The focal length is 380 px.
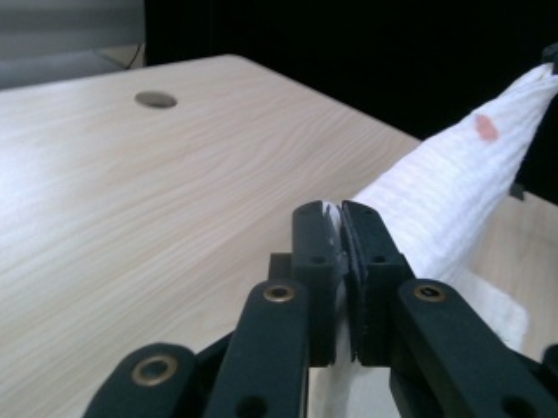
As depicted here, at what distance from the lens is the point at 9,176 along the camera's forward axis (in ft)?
1.025

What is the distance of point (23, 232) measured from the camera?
0.273 m

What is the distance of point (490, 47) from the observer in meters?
0.893

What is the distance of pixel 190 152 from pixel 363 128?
0.270m

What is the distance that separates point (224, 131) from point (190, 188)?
0.122 metres

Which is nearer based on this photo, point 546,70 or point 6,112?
point 546,70

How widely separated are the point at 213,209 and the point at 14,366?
0.175m

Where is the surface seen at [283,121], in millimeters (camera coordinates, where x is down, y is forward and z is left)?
(-118, 506, -6)

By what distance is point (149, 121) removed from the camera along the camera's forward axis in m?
0.428

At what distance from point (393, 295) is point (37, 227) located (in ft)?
0.934

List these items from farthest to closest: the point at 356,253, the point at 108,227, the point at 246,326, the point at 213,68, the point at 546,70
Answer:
1. the point at 213,68
2. the point at 108,227
3. the point at 546,70
4. the point at 356,253
5. the point at 246,326

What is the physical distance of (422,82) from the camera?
1.011 metres

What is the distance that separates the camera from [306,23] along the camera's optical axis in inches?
43.84

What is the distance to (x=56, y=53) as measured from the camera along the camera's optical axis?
144.6 cm

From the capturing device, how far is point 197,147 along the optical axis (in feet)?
1.340

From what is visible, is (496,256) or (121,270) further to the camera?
(496,256)

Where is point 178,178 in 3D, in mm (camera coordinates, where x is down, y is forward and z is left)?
(-29, 360, 94)
